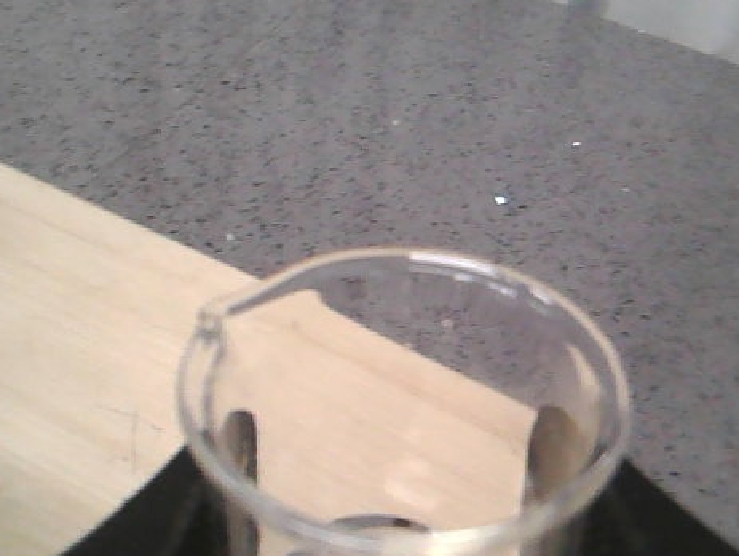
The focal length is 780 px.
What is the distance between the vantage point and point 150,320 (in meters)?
0.27

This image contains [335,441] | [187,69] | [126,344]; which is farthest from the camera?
[187,69]

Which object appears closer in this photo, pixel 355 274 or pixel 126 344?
pixel 355 274

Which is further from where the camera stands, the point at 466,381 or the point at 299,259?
the point at 299,259

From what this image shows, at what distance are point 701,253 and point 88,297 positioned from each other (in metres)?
0.26

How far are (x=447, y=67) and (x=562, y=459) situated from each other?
362mm

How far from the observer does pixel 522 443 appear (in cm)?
11.6

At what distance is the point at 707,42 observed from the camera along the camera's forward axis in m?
0.49

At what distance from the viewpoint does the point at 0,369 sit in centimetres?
24.6

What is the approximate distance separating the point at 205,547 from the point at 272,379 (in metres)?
0.02

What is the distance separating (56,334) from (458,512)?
0.19 metres

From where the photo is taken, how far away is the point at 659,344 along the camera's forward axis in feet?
1.02

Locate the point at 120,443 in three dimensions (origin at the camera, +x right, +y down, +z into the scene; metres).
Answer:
(-0.073, 0.048, 0.234)

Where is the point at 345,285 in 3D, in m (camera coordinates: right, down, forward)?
(-0.004, 0.001, 0.116)

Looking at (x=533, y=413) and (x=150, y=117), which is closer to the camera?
(x=533, y=413)

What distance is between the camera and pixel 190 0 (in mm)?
442

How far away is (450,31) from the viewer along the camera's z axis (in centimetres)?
46.1

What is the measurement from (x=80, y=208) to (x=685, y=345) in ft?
0.79

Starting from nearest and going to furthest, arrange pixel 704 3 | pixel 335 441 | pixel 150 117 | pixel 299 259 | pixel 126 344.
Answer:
1. pixel 335 441
2. pixel 126 344
3. pixel 299 259
4. pixel 150 117
5. pixel 704 3

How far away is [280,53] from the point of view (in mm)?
419

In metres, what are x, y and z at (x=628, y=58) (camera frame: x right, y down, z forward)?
(0.157, -0.134, 0.468)

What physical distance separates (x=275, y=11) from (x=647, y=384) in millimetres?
292

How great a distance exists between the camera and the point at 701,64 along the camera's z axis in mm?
475
